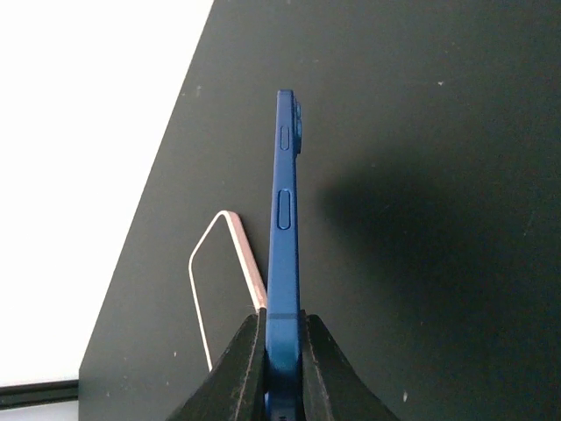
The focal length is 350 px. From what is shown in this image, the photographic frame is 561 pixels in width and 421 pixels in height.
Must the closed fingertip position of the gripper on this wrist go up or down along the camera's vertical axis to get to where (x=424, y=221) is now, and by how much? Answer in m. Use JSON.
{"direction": "up", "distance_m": 0.029}

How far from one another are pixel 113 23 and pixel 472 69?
413mm

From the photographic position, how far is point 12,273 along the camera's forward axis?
51.8 cm

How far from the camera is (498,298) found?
0.123m

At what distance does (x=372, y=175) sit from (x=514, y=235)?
7.1 cm

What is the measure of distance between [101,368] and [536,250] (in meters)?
0.631

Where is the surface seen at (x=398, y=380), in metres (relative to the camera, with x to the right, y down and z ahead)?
(0.051, 0.073, 0.149)

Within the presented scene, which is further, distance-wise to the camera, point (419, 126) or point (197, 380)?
point (197, 380)

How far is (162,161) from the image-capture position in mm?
483

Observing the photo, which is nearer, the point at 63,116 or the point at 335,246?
the point at 335,246

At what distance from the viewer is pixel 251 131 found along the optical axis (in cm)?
29.4

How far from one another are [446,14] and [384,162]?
0.075 m

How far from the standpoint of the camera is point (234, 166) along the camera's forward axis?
1.010 ft

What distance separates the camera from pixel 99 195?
1.672 feet

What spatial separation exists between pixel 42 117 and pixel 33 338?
410 mm

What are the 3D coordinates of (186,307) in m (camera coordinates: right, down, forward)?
(-0.093, 0.092, 0.335)

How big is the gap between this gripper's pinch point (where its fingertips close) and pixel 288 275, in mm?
19

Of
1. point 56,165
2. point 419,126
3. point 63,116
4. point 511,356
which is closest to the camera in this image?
point 511,356

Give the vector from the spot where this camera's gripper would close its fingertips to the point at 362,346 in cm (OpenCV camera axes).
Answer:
(3.8, 3.1, 6.9)

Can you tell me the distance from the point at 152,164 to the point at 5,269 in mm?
270

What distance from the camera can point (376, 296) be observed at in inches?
6.37

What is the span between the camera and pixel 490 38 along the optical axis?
5.64 inches

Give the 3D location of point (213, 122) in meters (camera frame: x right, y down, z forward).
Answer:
(-0.072, -0.095, 0.362)

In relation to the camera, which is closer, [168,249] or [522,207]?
[522,207]

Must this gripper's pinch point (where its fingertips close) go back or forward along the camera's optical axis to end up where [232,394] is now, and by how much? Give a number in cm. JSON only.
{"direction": "back", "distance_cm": 3.8}

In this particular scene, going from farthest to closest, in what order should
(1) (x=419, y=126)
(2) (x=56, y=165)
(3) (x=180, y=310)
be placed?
1. (2) (x=56, y=165)
2. (3) (x=180, y=310)
3. (1) (x=419, y=126)

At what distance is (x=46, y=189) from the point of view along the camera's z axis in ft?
1.552
